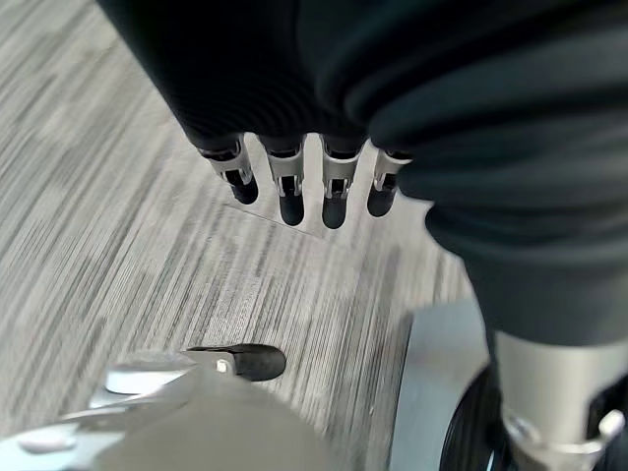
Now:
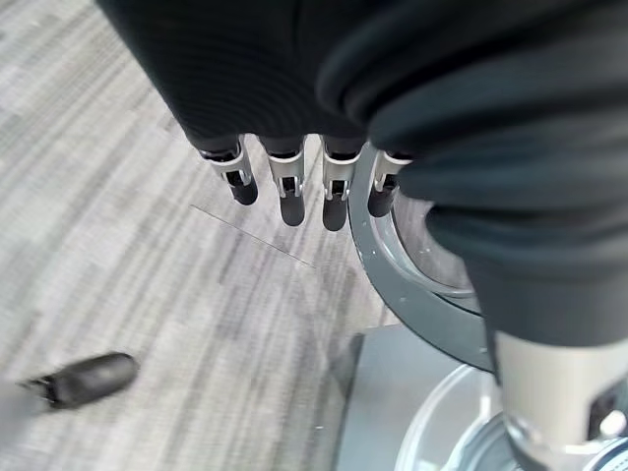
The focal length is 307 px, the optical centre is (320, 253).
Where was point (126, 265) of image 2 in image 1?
[171, 269]
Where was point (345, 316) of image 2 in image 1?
[392, 295]
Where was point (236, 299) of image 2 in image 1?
[275, 290]
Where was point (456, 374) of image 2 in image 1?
hidden
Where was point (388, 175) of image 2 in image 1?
on the gripper
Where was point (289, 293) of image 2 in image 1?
[328, 279]
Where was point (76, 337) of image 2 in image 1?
[138, 337]
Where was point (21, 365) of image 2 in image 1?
[96, 365]
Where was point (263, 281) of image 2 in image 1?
[299, 270]
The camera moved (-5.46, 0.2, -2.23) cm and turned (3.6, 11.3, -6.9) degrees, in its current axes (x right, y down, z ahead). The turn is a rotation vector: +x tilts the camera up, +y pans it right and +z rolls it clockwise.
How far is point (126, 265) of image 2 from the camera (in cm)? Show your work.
Same point in image 1: (171, 269)
Lens distortion: small
With the camera's turn undone = (171, 269) rotated by (-3.6, -11.3, 6.9) degrees = (84, 267)
Parallax in x = 84 − 126 = -42 px
Pixels from centre = 84 − 320 = -236 px
Depth = (focal length × move right − pixels from centre × move ahead) / parallax = (307 × (-5.46) − (-236) × (-2.23)) / (-42) = (-1676.22 − 526.28) / (-42) = -2202.5 / (-42) = 52.4 cm
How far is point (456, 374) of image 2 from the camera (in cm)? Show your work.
Same point in image 1: hidden, so can't triangulate
Depth ≈ 40.2 cm
